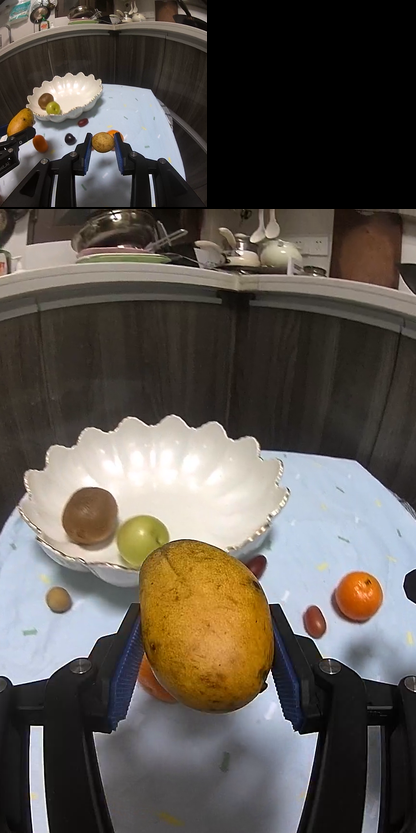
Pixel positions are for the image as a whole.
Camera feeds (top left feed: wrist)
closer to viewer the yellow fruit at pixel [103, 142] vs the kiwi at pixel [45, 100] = yellow fruit
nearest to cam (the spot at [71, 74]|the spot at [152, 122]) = spot at [152, 122]
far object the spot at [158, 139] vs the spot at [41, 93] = spot at [41, 93]
